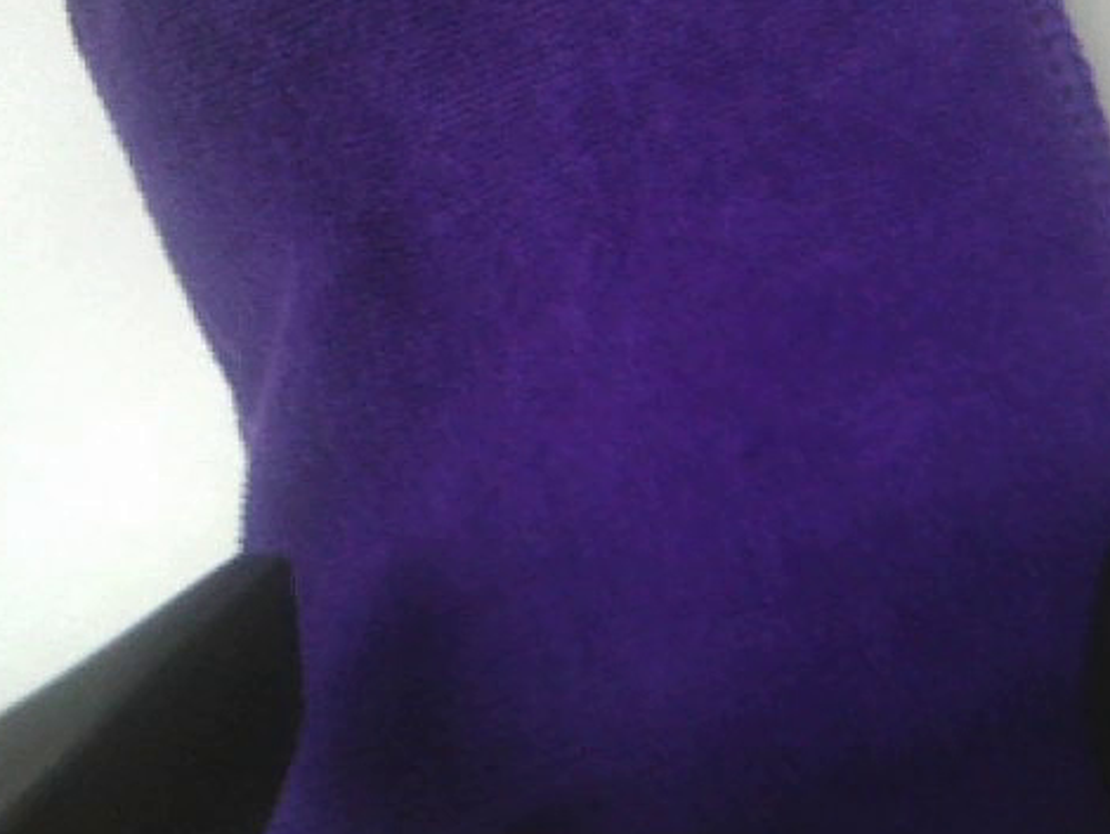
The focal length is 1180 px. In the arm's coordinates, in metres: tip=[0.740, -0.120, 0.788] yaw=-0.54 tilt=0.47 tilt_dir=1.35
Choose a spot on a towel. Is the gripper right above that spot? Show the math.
Towel: pixel (638, 320)
Spot straight below the gripper: (702, 617)
Error right in the image ≈ -0.007 m
Error up in the image ≈ 0.032 m
Image right, in the arm's axes = (cos(yaw), sin(yaw)) = (cos(-0.54), sin(-0.54)) = (0.858, -0.514)
Image up, in the arm's axes = (-sin(yaw), cos(yaw)) = (0.514, 0.858)
Move = error right × image right + error up × image up = -0.007 × (0.858, -0.514) + 0.032 × (0.514, 0.858) = (0.010, 0.031) m
Target = tip + move = (0.740, -0.120) + (0.010, 0.031) = (0.750, -0.089) m
Length of the move = √(0.010² + 0.031²) = 0.033 m
Lined up (within 0.02 m)? 0.033 ≥ 0.02, so no
